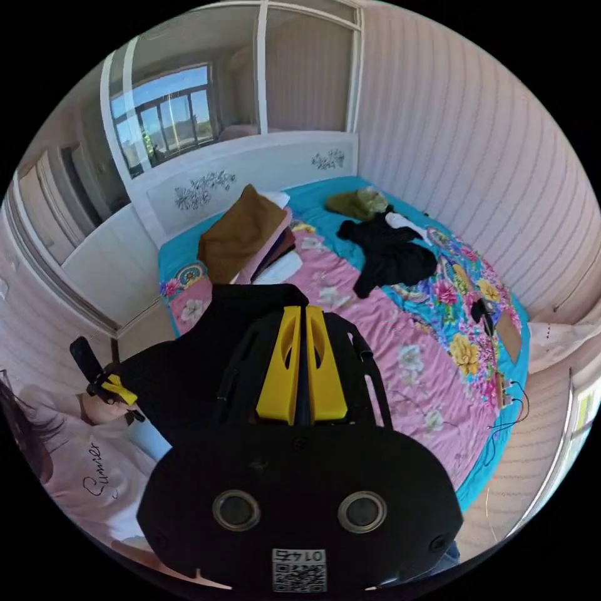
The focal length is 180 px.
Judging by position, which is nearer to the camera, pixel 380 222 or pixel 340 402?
pixel 340 402

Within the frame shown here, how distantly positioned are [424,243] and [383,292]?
605 mm

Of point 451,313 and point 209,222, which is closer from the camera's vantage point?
point 451,313

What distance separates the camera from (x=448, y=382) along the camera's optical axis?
562 millimetres

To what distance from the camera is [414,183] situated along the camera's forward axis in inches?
46.46

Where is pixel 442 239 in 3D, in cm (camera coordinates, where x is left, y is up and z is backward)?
(-107.7, 52.5, -103.7)

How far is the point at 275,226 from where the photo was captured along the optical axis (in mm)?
540

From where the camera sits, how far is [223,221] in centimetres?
56.9

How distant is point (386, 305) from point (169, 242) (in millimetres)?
1436

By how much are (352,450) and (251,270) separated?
2.060ft

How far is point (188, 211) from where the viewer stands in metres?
0.96

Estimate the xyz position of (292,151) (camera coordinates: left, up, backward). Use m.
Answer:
(0.085, 1.230, -1.061)

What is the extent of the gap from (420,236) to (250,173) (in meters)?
1.29

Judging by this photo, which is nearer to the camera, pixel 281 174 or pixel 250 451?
pixel 250 451

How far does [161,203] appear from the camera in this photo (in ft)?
2.62

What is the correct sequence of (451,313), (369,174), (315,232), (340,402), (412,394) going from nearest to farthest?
(340,402)
(412,394)
(451,313)
(315,232)
(369,174)

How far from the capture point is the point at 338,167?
139.5 centimetres

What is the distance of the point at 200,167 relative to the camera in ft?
2.61

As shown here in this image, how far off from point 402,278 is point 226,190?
128.2 cm

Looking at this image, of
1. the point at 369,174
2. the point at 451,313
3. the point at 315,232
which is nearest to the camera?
the point at 451,313

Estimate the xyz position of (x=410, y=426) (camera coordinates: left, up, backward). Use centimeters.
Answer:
(-40.1, -44.1, -49.3)

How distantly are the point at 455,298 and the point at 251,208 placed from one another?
3.626 feet

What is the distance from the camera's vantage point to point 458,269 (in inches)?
34.90
